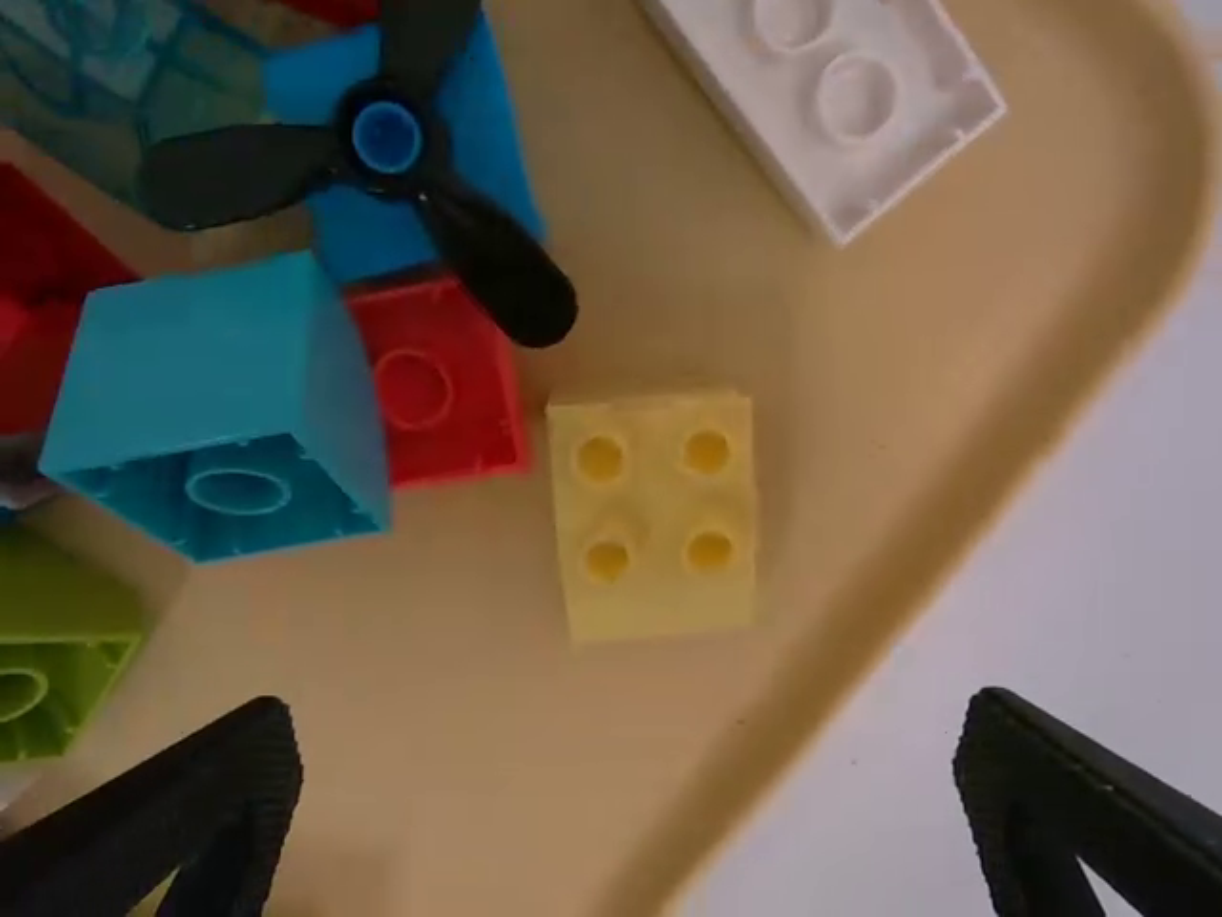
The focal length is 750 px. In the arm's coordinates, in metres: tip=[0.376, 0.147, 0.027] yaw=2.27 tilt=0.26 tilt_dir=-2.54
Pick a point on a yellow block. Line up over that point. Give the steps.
Yellow block: at (657, 516)
Spot straight below the gripper: (625, 626)
Error right in the picture ≈ 0.005 m
Error up in the picture ≈ 0.020 m
Picture right, in the arm's axes = (cos(yaw), sin(yaw)) = (cos(2.27), sin(2.27)) = (-0.644, 0.765)
Picture up, in the arm's axes = (-sin(yaw), cos(yaw)) = (-0.765, -0.644)
Move = error right * picture right + error up * picture up = 0.005 * (-0.644, 0.765) + 0.020 * (-0.765, -0.644) = (-0.019, -0.009) m
New position = tip + move = (0.376, 0.147) + (-0.019, -0.009) = (0.357, 0.138) m
Distance to move = sqrt((-0.019)^2 + (-0.009)^2) = 0.021 m
Lined up before the move (within 0.02 m)? 0.021 >= 0.02, so no
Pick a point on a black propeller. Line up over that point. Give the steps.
Black propeller: at (468, 232)
Spot straight below the gripper: (625, 626)
Error right in the picture ≈ -0.021 m
Error up in the picture ≈ 0.065 m
Picture right, in the arm's axes = (cos(yaw), sin(yaw)) = (cos(2.27), sin(2.27)) = (-0.644, 0.765)
Picture up, in the arm's axes = (-sin(yaw), cos(yaw)) = (-0.765, -0.644)
Move = error right * picture right + error up * picture up = -0.021 * (-0.644, 0.765) + 0.065 * (-0.765, -0.644) = (-0.036, -0.058) m
New position = tip + move = (0.376, 0.147) + (-0.036, -0.058) = (0.340, 0.089) m
Distance to move = sqrt((-0.036)^2 + (-0.058)^2) = 0.068 m
Lined up before the move (within 0.02 m)? 0.068 >= 0.02, so no
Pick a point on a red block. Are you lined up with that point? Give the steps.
Red block: at (434, 377)
Spot straight below the gripper: (625, 626)
Error right in the picture ≈ -0.031 m
Error up in the picture ≈ 0.043 m
Picture right, in the arm's axes = (cos(yaw), sin(yaw)) = (cos(2.27), sin(2.27)) = (-0.644, 0.765)
Picture up, in the arm's axes = (-sin(yaw), cos(yaw)) = (-0.765, -0.644)
Move = error right * picture right + error up * picture up = -0.031 * (-0.644, 0.765) + 0.043 * (-0.765, -0.644) = (-0.013, -0.051) m
New position = tip + move = (0.376, 0.147) + (-0.013, -0.051) = (0.363, 0.096) m
Distance to move = sqrt((-0.013)^2 + (-0.051)^2) = 0.053 m
Lined up (within 0.02 m)? 0.053 >= 0.02, so no
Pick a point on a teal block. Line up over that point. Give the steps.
Teal block: at (220, 400)
Spot straight below the gripper: (625, 626)
Error right in the picture ≈ -0.053 m
Error up in the picture ≈ 0.043 m
Picture right, in the arm's axes = (cos(yaw), sin(yaw)) = (cos(2.27), sin(2.27)) = (-0.644, 0.765)
Picture up, in the arm's axes = (-sin(yaw), cos(yaw)) = (-0.765, -0.644)
Move = error right * picture right + error up * picture up = -0.053 * (-0.644, 0.765) + 0.043 * (-0.765, -0.644) = (0.001, -0.068) m
New position = tip + move = (0.376, 0.147) + (0.001, -0.068) = (0.377, 0.079) m
Distance to move = sqrt(0.001^2 + (-0.068)^2) = 0.068 m
Lined up before the move (within 0.02 m)? 0.068 >= 0.02, so no
